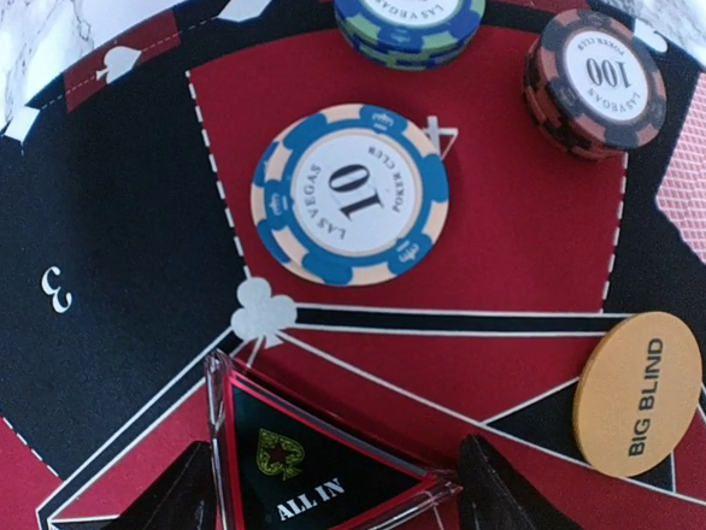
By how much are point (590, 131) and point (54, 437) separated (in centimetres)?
17.2

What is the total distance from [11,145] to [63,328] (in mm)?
66

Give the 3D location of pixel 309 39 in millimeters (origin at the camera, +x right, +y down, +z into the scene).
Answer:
(-12, -62, 103)

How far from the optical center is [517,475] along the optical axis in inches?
2.94

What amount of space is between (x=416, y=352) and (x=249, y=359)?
4.1cm

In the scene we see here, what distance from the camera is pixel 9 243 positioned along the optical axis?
101 millimetres

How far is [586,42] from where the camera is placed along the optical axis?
0.085 meters

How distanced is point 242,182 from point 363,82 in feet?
0.134

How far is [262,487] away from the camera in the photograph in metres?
0.094

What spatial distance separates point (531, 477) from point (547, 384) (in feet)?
0.089

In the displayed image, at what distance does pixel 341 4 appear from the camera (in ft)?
0.291

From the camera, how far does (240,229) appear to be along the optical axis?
0.101m

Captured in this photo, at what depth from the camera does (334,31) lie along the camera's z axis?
10.3 centimetres

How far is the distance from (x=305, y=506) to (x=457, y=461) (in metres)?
0.041

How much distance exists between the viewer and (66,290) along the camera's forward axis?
100mm

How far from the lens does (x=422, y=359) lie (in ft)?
0.326

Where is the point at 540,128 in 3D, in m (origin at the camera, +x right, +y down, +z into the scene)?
(0.051, -0.036, 0.100)

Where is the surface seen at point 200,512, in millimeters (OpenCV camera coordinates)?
(-34, 58, 80)
